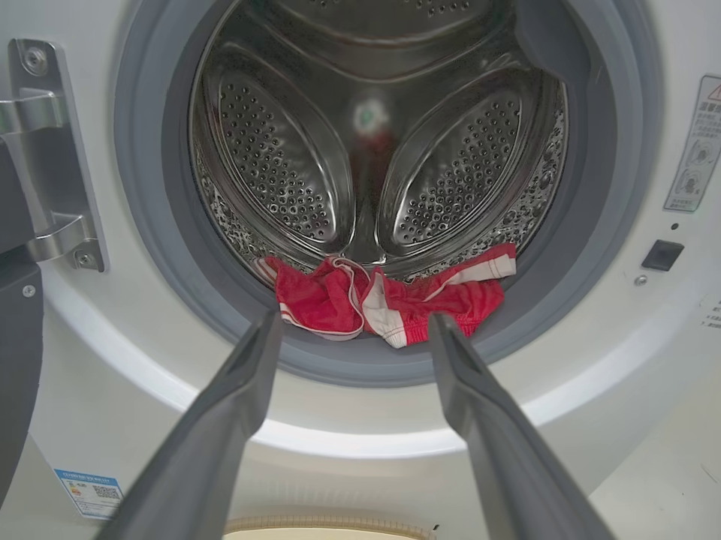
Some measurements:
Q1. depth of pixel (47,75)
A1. Roughly 17.1 cm.

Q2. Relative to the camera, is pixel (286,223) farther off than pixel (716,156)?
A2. Yes

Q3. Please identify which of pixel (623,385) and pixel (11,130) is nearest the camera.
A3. Pixel (11,130), it seems.

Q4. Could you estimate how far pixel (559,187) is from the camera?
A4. I'd estimate 26.6 cm.

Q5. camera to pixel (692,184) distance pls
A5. I'd say 21.6 cm.

